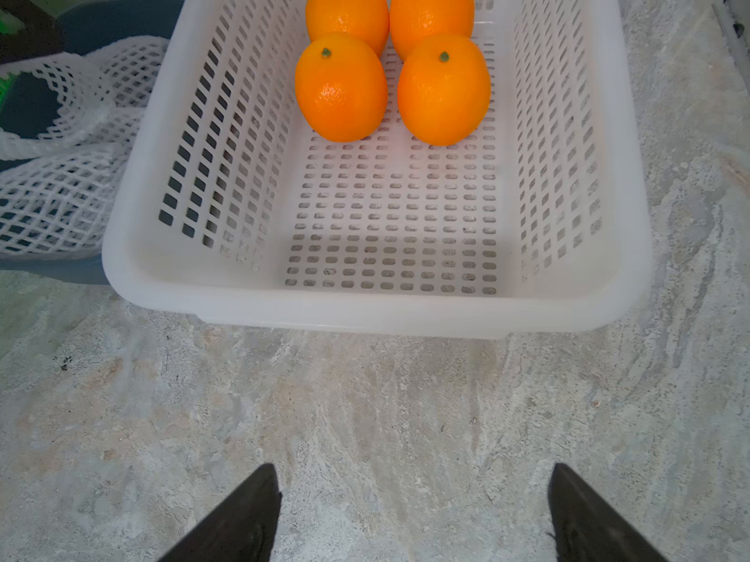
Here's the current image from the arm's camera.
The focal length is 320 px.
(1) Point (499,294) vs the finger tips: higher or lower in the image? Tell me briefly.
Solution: In the image, point (499,294) appears higher than the finger tips.
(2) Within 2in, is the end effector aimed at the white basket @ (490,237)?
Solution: no
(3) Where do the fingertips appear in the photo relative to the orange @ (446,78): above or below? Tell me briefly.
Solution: In the photo, the fingertips are below the orange @ (446,78).
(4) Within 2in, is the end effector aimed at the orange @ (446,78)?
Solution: no
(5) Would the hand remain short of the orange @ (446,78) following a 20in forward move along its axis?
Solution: no
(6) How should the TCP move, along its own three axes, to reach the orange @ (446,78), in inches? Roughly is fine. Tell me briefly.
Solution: The gripper should go 1in right, 5in up and 8in forward.
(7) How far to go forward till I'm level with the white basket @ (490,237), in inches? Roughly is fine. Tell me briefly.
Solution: Something like 7in.
